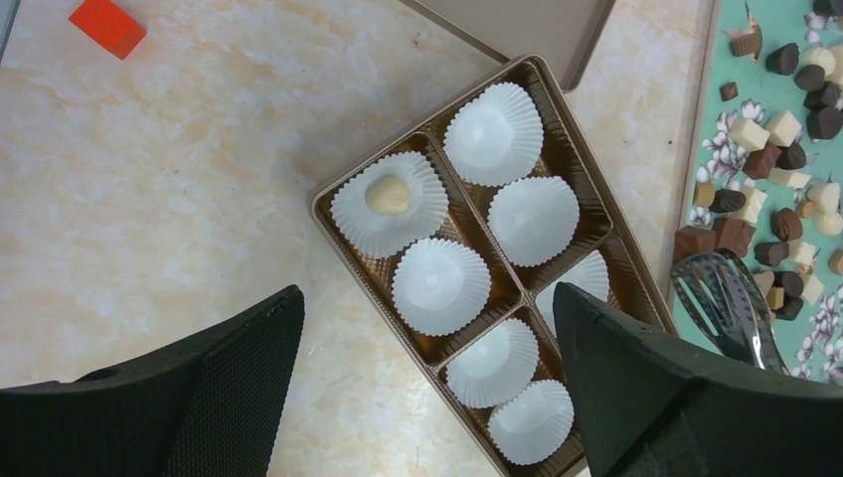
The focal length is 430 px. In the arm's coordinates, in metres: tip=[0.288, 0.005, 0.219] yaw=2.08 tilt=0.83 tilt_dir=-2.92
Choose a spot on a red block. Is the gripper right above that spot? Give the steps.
Red block: at (121, 32)
Where the gripper would land: (357, 244)
Offset right in the image ≈ -0.144 m
Offset up in the image ≈ 0.136 m
Image right, in the arm's axes = (cos(yaw), sin(yaw)) = (cos(2.08), sin(2.08)) = (-0.487, 0.873)
Image up, in the arm's axes = (-sin(yaw), cos(yaw)) = (-0.873, -0.487)
Move = offset right × image right + offset up × image up = -0.144 × (-0.487, 0.873) + 0.136 × (-0.873, -0.487) = (-0.049, -0.192) m
Target = tip + move = (0.288, 0.005) + (-0.049, -0.192) = (0.239, -0.187) m
Distance to move = √((-0.049)² + (-0.192)²) = 0.198 m
Lined up (within 0.02 m)? 0.198 ≥ 0.02, so no
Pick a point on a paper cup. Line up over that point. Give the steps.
Paper cup: at (443, 278)
Where the gripper would land: (357, 244)
Offset right in the image ≈ 0.069 m
Offset up in the image ≈ -0.029 m
Image right, in the arm's axes = (cos(yaw), sin(yaw)) = (cos(2.08), sin(2.08)) = (-0.487, 0.873)
Image up, in the arm's axes = (-sin(yaw), cos(yaw)) = (-0.873, -0.487)
Move = offset right × image right + offset up × image up = 0.069 × (-0.487, 0.873) + (-0.029) × (-0.873, -0.487) = (-0.008, 0.074) m
Target = tip + move = (0.288, 0.005) + (-0.008, 0.074) = (0.280, 0.079) m
Distance to move = √((-0.008)² + 0.074²) = 0.074 m
Lined up already (within 0.02 m)? 0.074 ≥ 0.02, so no
